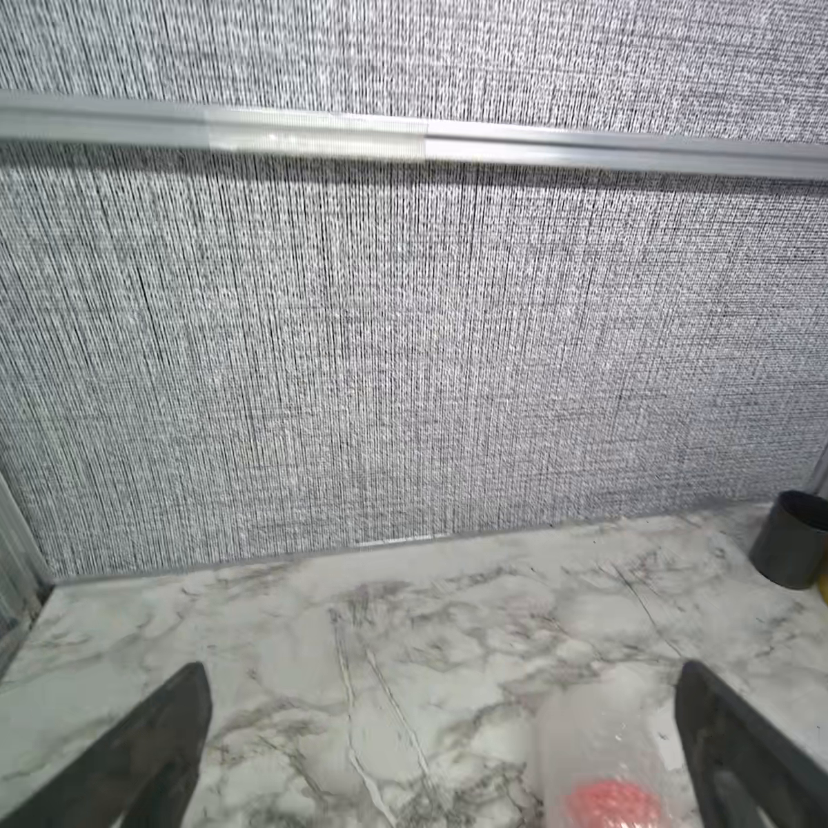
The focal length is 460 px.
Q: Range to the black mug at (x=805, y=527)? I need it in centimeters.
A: 57 cm.
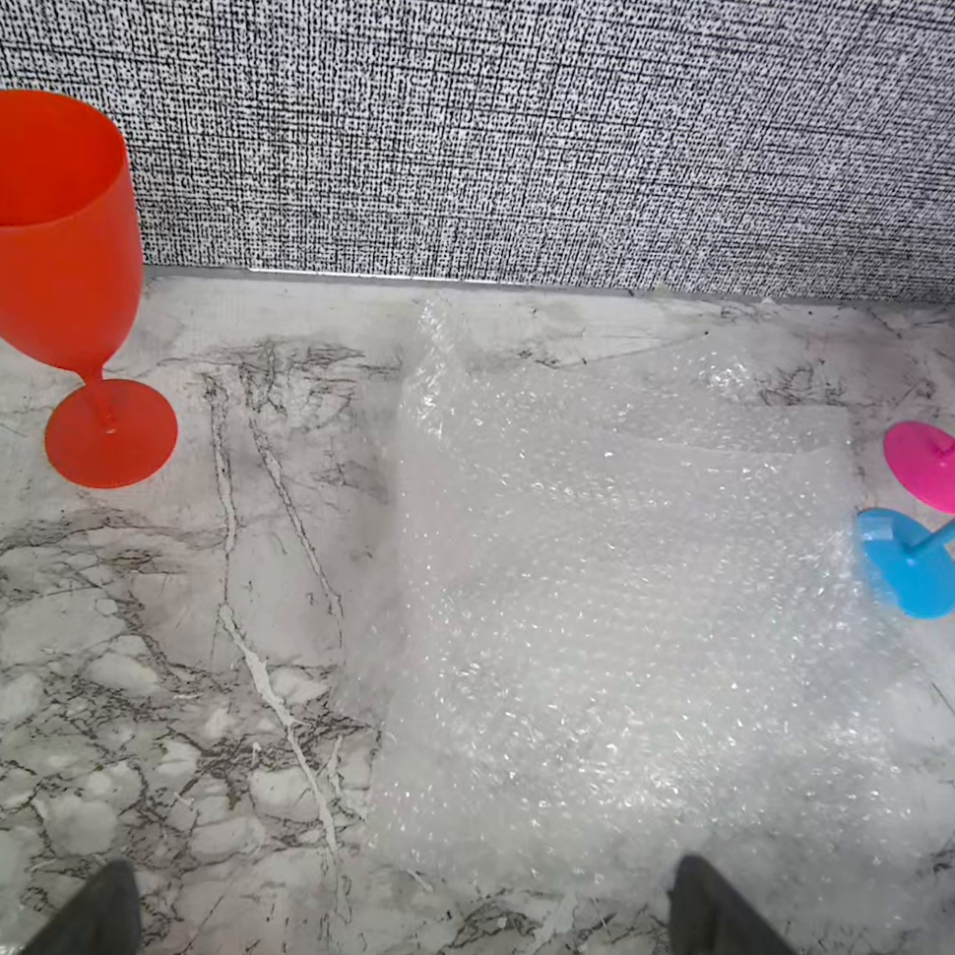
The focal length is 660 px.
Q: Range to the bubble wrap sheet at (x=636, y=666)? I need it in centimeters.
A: 37 cm.
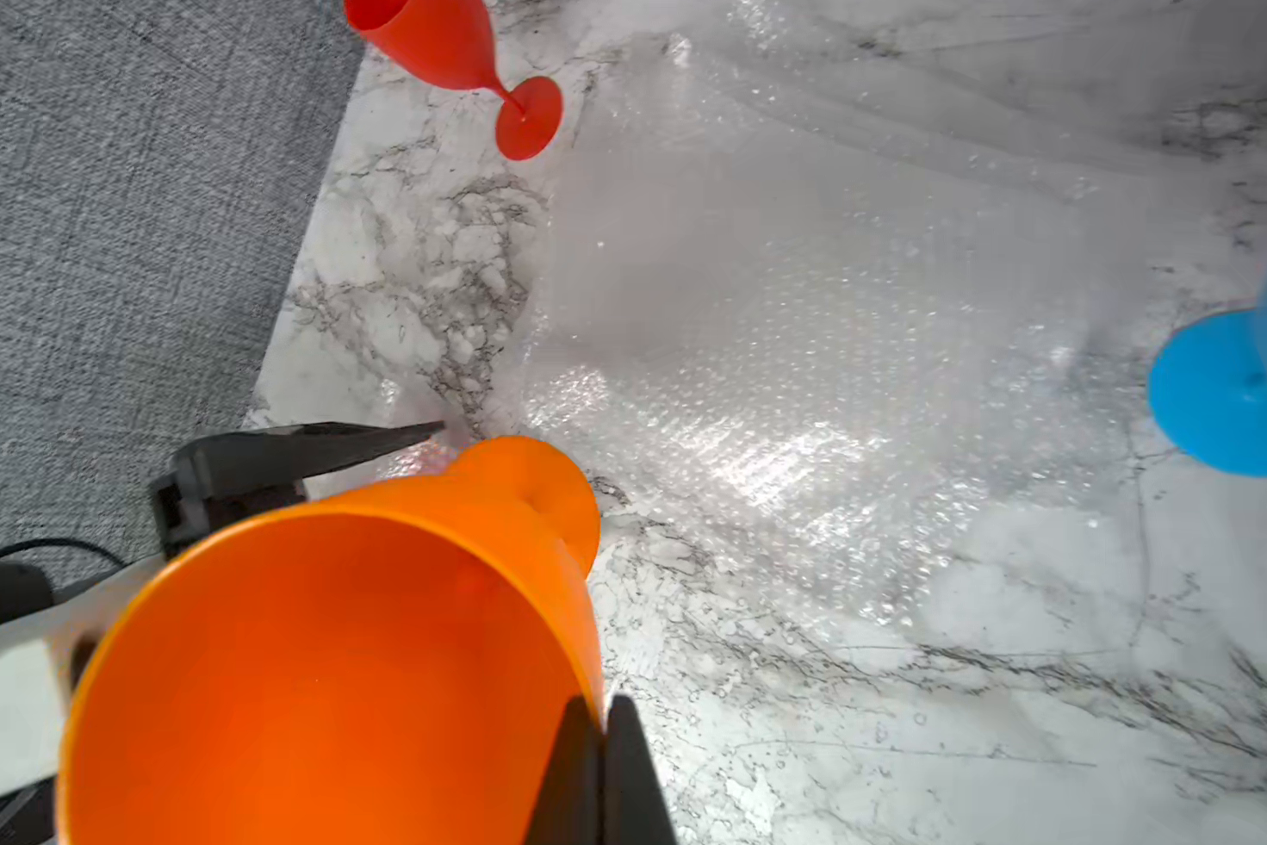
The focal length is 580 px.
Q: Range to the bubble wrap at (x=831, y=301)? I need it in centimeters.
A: 38 cm.
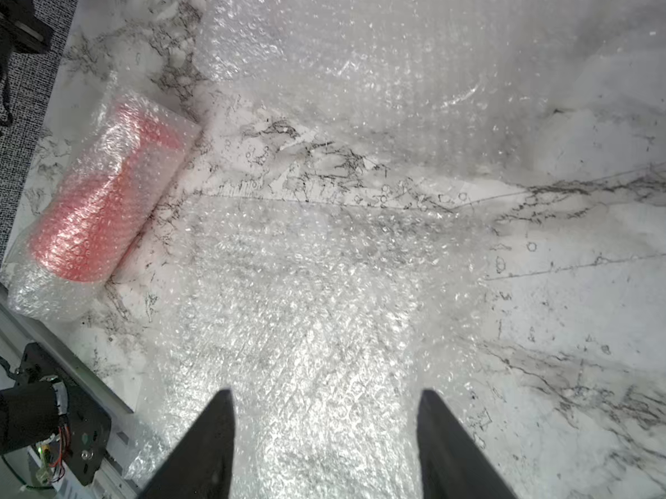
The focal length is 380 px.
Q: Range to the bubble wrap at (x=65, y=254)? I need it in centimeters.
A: 39 cm.
